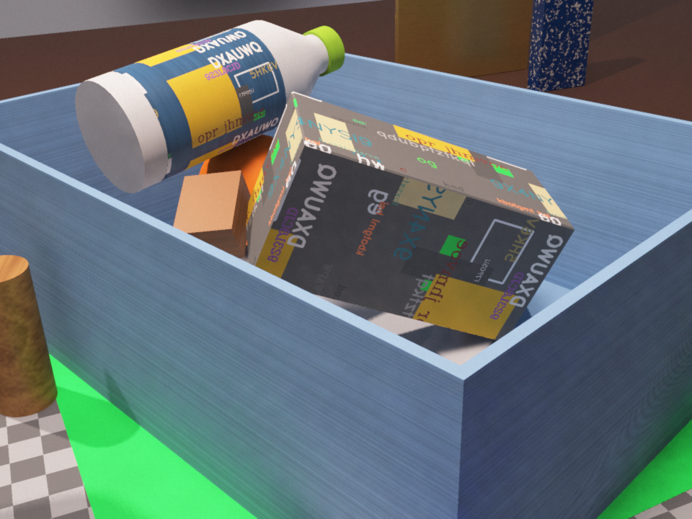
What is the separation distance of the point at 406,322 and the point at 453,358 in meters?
0.06

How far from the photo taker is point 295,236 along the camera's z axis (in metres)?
0.37

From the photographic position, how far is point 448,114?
1.721 feet

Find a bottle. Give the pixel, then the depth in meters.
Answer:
(198, 99), 0.443 meters

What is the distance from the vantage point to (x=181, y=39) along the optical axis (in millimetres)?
4244

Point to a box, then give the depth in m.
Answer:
(401, 221), 0.374 m

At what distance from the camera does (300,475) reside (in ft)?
0.99

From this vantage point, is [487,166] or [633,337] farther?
[487,166]

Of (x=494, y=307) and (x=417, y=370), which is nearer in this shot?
(x=417, y=370)

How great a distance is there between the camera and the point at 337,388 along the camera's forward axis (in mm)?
267

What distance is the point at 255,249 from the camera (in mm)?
383

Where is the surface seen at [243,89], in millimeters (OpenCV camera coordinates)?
(-58, -96, 461)

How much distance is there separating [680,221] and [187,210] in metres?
0.23

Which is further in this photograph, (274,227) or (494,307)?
(494,307)

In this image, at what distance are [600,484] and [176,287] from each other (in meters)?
0.19

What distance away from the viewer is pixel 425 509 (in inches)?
10.03

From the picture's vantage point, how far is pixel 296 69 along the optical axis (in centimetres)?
48.5

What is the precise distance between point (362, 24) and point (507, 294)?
13.967 ft

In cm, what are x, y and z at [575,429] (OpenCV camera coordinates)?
(8.2, 6.1, 29.0)
